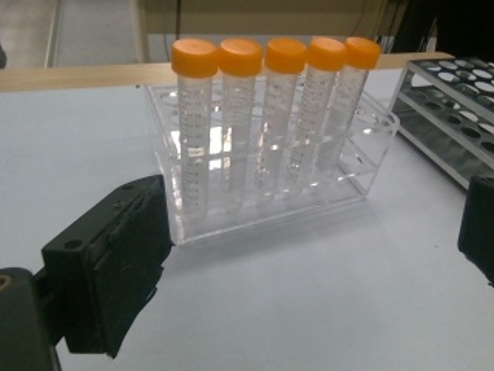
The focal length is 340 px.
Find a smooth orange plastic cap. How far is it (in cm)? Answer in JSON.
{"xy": [362, 50], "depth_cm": 18.3}
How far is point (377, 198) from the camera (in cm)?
27.7
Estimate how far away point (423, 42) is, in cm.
146.6
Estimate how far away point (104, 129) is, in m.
0.29
